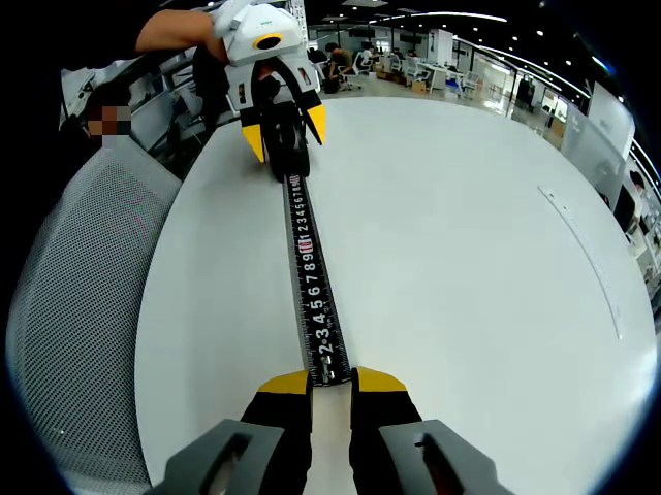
Any idea how wide the black tape measure is (mm)? Digits only.

23

